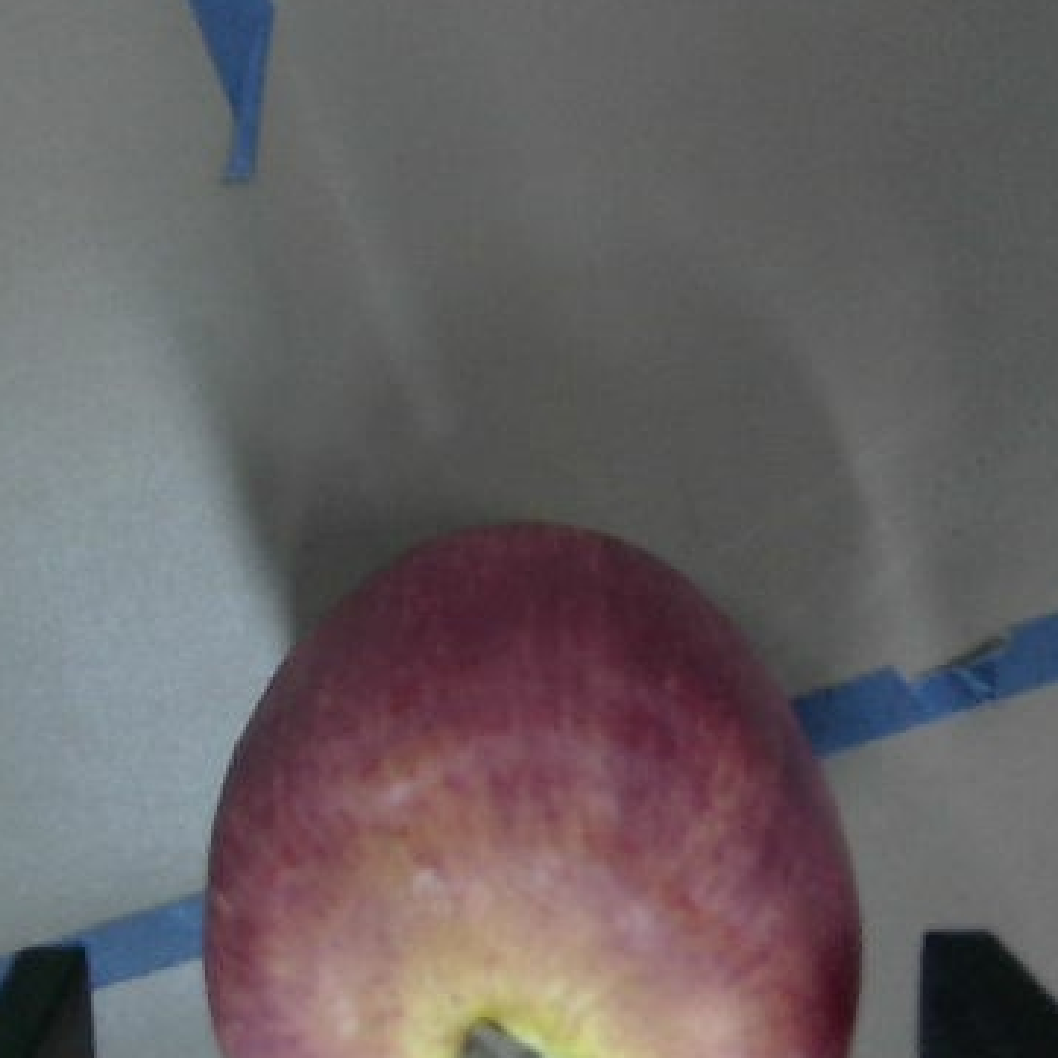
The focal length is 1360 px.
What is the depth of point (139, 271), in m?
0.185
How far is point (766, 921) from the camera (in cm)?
13.0
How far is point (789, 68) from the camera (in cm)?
17.4
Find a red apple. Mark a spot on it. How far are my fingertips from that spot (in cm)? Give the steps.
Where the fingertips would meet: at (496, 968), depth ≈ 16.0 cm
Red apple: at (537, 904), depth ≈ 12.9 cm
Ahead = object depth − fingertip depth = 12.9 − 16.0 = -3.1 cm
Right of the fingertips ≈ 0.2 cm
Down from the fingertips ≈ -1.7 cm
Total distance = √(ahead² + right² + down²) = √((-3.1)² + 0.2² + (-1.7)²) = 3.5 cm
